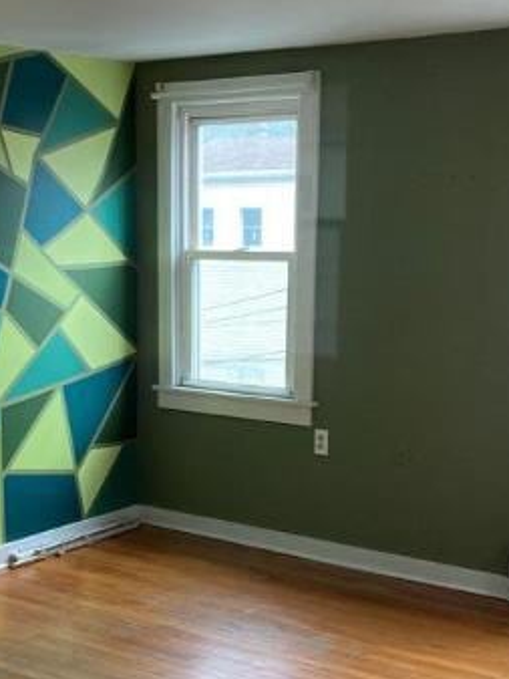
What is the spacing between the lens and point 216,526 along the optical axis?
5.63 m

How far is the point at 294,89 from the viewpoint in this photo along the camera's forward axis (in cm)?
521

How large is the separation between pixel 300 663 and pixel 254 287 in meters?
1.94

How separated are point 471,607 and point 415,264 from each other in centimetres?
137

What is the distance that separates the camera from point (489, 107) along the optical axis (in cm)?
475

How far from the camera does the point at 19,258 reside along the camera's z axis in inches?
202

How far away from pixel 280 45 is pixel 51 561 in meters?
2.37

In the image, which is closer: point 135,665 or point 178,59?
point 135,665

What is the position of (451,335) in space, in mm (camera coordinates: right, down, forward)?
(777, -10, 4888)

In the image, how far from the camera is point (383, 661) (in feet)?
13.5

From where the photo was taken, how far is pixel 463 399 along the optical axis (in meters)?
4.88

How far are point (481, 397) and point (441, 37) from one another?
139 cm

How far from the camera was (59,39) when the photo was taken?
189 inches

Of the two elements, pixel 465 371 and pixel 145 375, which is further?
pixel 145 375

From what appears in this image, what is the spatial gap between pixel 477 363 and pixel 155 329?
1638 millimetres

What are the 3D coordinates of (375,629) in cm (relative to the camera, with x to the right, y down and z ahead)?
(45, 107, 443)

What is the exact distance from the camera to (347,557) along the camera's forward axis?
523 cm

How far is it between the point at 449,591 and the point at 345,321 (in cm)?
120

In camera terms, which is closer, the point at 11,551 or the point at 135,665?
the point at 135,665

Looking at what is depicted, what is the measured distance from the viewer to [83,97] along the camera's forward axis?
5.42 metres

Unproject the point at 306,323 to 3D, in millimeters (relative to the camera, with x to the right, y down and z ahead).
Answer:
(223, -64, 5287)

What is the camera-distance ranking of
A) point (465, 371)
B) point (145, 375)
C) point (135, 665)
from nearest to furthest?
point (135, 665)
point (465, 371)
point (145, 375)

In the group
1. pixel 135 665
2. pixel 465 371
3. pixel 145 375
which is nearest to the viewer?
pixel 135 665
